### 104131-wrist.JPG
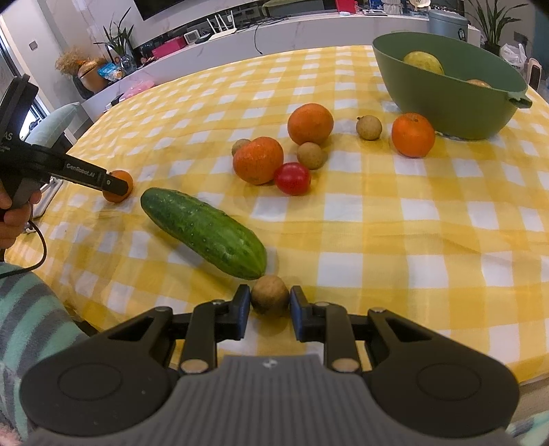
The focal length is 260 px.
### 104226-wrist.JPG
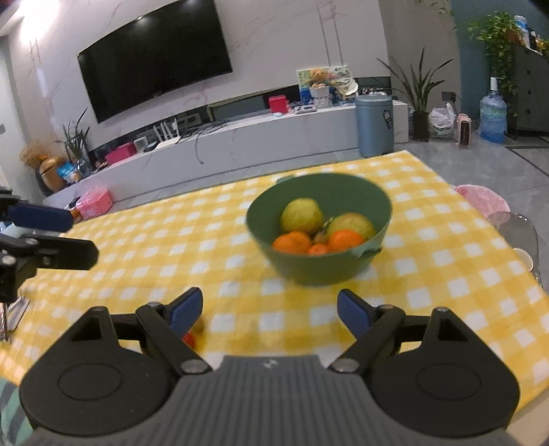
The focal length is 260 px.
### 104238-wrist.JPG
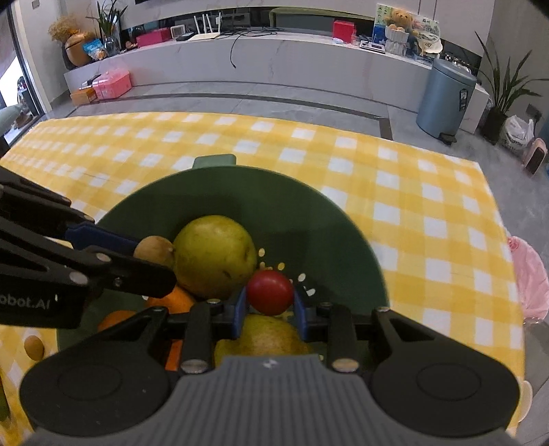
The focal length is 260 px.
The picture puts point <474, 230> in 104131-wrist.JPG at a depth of 15.2 cm.
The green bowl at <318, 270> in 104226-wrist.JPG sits 27.5 cm from the camera.
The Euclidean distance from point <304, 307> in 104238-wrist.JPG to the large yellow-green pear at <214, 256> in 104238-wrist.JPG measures 7.2 cm.
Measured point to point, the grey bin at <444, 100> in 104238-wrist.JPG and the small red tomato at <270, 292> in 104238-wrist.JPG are 131.1 cm apart.
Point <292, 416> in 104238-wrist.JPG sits 3.7 cm from the camera.
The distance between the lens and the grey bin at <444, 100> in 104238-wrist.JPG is 90.0 cm.
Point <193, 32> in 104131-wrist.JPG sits 148.4 cm from the camera.
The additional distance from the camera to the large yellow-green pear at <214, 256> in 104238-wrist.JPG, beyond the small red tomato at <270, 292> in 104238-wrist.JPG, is 2.2 cm.
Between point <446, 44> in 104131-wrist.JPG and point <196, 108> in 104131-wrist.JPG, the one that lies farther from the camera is point <196, 108> in 104131-wrist.JPG.
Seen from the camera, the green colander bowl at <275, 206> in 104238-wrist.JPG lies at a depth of 17.5 cm.
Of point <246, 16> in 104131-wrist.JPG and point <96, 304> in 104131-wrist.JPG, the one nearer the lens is point <96, 304> in 104131-wrist.JPG.
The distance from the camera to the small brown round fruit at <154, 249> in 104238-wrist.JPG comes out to 13.0 cm.
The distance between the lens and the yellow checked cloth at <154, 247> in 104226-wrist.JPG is 47.6 cm.
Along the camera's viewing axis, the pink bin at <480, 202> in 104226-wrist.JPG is 67.1 cm out.
